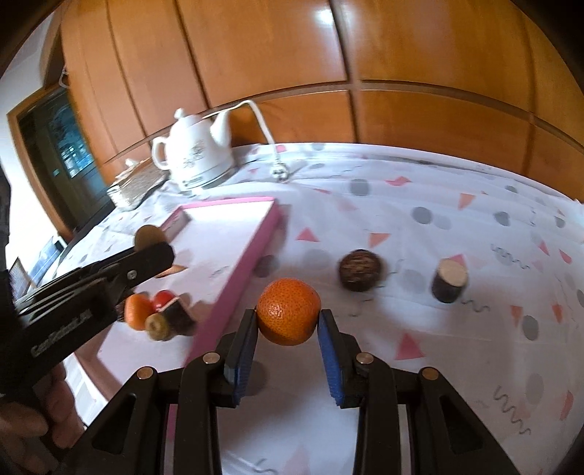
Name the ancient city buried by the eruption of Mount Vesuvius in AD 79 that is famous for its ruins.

Pompeii was buried by the eruption of Mount Vesuvius.

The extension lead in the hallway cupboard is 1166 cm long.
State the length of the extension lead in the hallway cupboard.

1166 cm

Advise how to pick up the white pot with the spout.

Hold it upright by its handle.

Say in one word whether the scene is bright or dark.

Bright

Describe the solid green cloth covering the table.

The cloth is white and patterned, not solid green.

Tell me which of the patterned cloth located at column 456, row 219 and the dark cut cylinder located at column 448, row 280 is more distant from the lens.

The patterned cloth.

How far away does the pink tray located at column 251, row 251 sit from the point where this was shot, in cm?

23.1 cm.

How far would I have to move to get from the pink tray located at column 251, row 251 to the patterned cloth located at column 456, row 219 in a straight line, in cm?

27.0 cm.

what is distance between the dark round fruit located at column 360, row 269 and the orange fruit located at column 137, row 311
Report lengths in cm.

22.4 cm.

